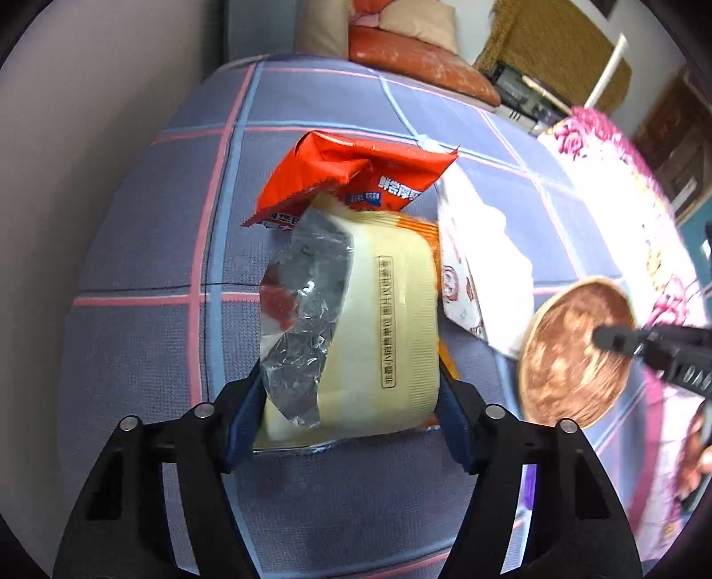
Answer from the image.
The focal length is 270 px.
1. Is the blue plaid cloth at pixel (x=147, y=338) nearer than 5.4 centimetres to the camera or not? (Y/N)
N.
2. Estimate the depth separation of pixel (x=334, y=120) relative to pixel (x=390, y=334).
Approx. 13.5 centimetres.
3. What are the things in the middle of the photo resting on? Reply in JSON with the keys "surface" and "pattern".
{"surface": "blue cloth", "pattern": "plaid with pink and light blue lines"}
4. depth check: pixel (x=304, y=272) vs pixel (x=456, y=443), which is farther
Pixel (x=304, y=272).
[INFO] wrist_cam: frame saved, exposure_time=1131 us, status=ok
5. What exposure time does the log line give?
The log line gives an exposure time of 1131 us.
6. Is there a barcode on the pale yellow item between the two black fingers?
Yes, there is a barcode on the pale yellow item.
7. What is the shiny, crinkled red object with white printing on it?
It is a red plastic wrapper or packet.
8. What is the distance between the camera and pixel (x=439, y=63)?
Approx. 72.1 centimetres.
